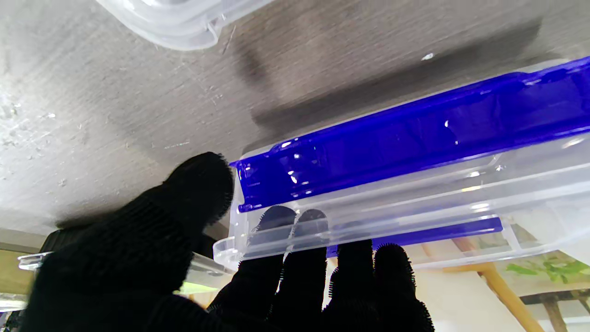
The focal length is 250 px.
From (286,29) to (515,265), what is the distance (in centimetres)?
37.2

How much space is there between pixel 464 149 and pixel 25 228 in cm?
37.9

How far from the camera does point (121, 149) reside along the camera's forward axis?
150mm

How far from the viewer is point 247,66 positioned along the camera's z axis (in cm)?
10.5

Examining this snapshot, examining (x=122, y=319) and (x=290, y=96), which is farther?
(x=290, y=96)

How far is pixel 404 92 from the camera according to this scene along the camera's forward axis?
122 millimetres

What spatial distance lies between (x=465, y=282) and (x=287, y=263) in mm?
302

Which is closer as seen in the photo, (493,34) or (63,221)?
(493,34)

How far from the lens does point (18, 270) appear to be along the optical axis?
29.4 cm

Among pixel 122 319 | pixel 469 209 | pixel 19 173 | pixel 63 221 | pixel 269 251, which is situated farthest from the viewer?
pixel 63 221

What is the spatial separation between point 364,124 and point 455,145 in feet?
0.106

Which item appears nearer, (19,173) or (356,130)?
(356,130)

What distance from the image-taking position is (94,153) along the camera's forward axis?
0.151 metres

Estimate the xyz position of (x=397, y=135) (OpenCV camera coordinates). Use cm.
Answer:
(4.1, -1.5, 9.5)

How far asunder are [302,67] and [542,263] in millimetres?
368

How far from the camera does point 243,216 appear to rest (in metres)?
0.120

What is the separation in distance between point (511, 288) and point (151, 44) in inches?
15.85

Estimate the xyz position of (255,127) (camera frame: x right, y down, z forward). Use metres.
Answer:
(-0.018, -0.027, 0.140)

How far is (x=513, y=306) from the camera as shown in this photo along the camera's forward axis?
275mm

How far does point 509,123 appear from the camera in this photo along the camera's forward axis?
0.084 metres

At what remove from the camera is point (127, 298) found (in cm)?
5.4

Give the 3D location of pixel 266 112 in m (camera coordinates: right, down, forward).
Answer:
(-0.011, -0.033, 0.129)

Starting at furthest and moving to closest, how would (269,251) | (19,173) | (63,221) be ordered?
1. (63,221)
2. (19,173)
3. (269,251)
